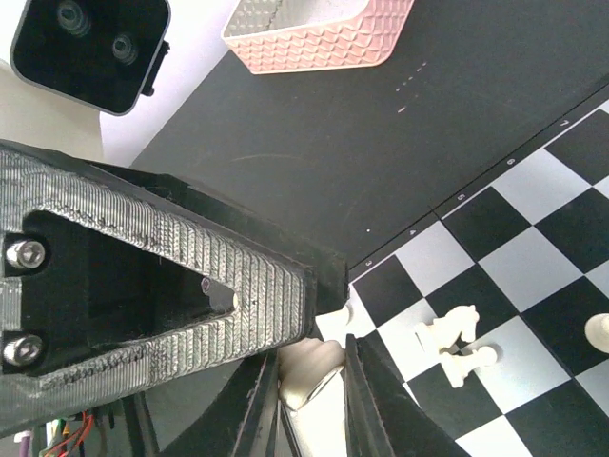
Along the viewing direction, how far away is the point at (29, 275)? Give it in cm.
Looks like 7.8 cm.
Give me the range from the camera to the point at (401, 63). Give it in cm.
I'd say 29.5 cm.
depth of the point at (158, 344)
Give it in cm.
That's 7.9 cm.
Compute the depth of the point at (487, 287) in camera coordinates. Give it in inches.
Depth: 7.3 in.
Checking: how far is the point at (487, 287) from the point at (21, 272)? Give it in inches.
Roughly 7.4 in.
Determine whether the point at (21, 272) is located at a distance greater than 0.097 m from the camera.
no
